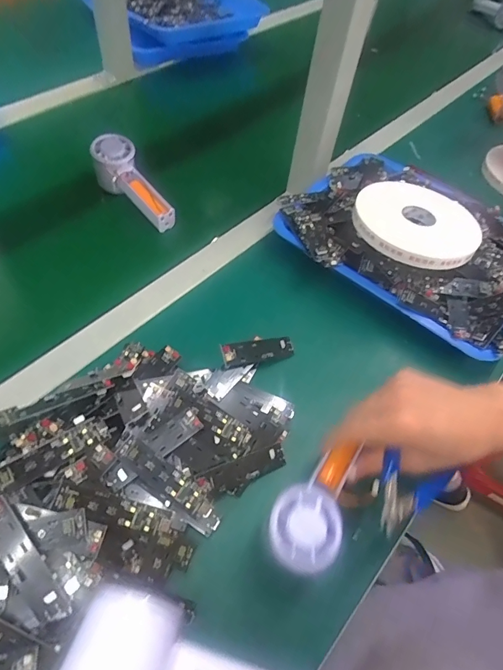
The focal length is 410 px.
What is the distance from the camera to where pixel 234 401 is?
1.363 ft

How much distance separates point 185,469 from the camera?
371 millimetres

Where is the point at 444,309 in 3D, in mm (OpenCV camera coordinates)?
(229, -30, 489)

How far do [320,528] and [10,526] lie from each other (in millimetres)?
228

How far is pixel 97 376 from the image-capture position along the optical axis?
420 mm

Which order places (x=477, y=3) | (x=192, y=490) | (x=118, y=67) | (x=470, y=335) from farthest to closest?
(x=477, y=3) > (x=118, y=67) > (x=470, y=335) > (x=192, y=490)

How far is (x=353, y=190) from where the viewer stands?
0.616 m

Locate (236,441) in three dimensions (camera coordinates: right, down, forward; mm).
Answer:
(-14, 104, 399)

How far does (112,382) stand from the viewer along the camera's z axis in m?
0.401

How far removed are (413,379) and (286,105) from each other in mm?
397

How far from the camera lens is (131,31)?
0.787 meters

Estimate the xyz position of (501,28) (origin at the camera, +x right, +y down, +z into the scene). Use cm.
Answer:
(73.9, -90.3, 124.8)

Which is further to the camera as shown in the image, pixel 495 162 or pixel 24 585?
pixel 495 162

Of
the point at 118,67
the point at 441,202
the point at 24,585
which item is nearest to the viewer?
the point at 24,585

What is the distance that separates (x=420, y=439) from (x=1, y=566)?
1.063ft

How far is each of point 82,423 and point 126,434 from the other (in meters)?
0.040

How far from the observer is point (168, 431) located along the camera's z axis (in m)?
0.369

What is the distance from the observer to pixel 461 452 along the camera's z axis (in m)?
0.327

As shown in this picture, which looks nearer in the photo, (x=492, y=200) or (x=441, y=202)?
(x=441, y=202)

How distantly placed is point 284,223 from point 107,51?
52.3 centimetres

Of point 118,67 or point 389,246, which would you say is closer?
point 389,246

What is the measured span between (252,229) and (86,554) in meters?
0.435

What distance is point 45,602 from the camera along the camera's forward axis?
0.284 meters
